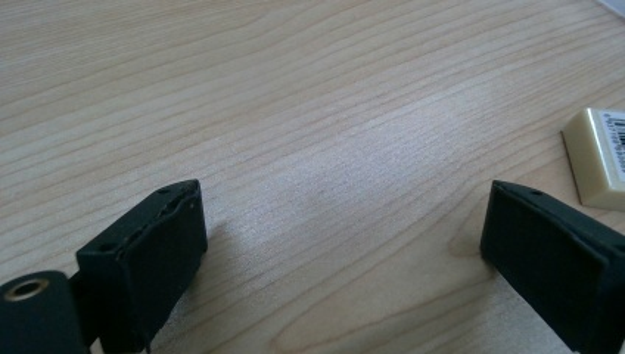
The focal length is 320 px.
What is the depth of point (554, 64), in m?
0.14
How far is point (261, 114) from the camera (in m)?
0.12
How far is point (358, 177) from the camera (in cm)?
11.2
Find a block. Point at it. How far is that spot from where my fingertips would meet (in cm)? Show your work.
Where the fingertips would meet: pixel (339, 198), depth ≈ 11.4 cm
Block: pixel (600, 155), depth ≈ 10.2 cm
Forward = object depth − fingertip depth = 10.2 − 11.4 = -1.2 cm
Right of the fingertips ≈ 8.3 cm
Down from the fingertips ≈ -1.4 cm
Distance = √(forward² + right² + down²) = √((-1.2)² + 8.3² + (-1.4)²) = 8.5 cm
